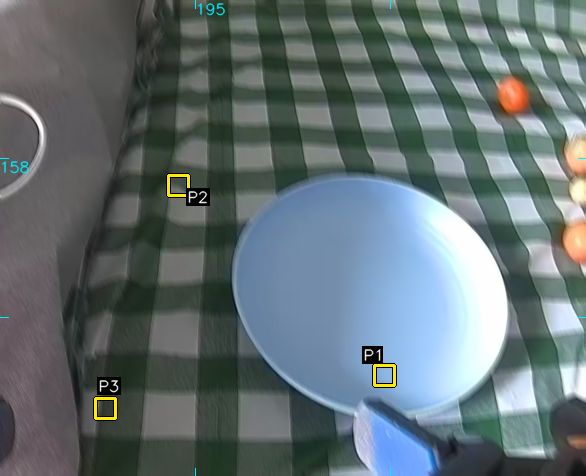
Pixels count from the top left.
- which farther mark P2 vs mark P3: mark P2
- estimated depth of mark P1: 32 cm
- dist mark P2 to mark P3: 19 cm
